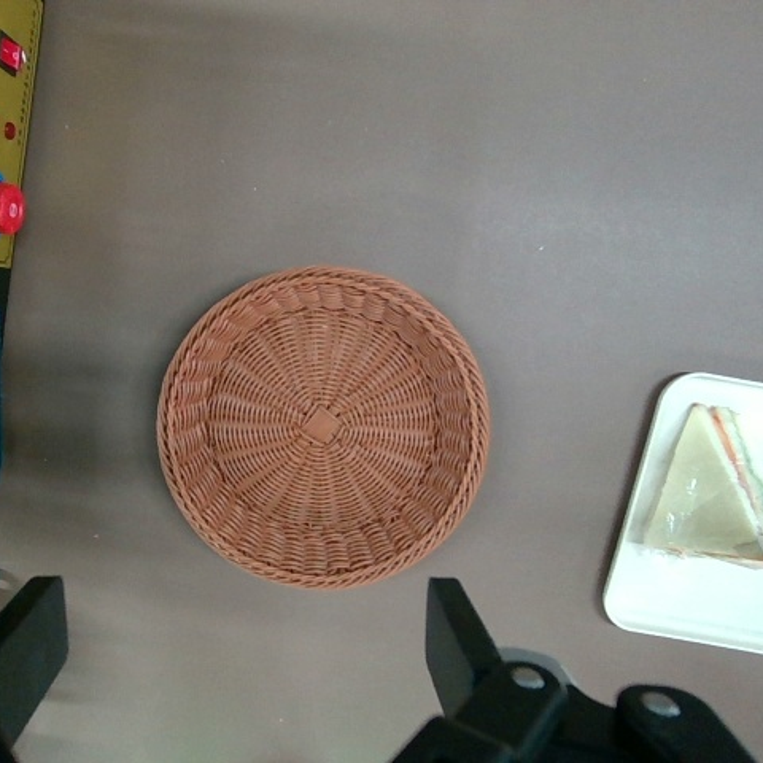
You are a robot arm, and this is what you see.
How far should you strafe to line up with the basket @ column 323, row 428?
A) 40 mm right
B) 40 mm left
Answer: A
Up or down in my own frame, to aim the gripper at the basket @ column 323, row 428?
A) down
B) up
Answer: A
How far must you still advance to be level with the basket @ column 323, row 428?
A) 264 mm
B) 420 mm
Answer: B
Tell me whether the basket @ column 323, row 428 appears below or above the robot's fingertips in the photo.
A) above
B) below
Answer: A
